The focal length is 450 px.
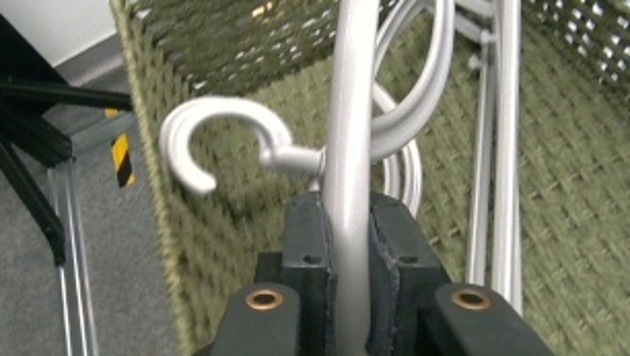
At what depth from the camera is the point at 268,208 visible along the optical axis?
0.304m

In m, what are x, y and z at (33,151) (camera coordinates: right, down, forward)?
(-0.742, -0.071, 1.142)

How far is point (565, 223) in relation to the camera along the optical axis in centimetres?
25.4

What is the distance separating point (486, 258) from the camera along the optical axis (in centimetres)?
25.6

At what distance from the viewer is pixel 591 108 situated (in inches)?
11.15

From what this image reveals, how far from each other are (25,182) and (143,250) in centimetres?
34.1

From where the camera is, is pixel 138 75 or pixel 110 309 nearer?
pixel 138 75

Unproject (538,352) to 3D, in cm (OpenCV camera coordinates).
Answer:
(3.0, 2.4, 6.0)

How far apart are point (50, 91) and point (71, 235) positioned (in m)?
0.361

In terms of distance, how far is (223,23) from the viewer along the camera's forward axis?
31.1 cm

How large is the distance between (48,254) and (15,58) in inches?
18.84

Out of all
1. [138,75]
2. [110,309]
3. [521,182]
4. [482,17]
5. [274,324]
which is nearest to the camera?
[274,324]

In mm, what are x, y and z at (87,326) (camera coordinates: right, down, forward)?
(-505, 329, 946)

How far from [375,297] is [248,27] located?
27.1 cm

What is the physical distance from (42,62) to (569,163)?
1.195 metres

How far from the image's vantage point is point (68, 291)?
39.45 inches

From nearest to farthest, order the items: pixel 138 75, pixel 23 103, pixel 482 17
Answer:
pixel 138 75
pixel 482 17
pixel 23 103

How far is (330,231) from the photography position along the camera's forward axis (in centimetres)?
9.5

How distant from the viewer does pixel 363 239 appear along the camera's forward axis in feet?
0.310

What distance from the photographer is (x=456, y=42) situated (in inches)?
12.91

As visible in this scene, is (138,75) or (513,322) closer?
(513,322)

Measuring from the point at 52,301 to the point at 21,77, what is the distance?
0.552 m

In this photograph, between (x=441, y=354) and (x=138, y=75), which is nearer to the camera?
(x=441, y=354)
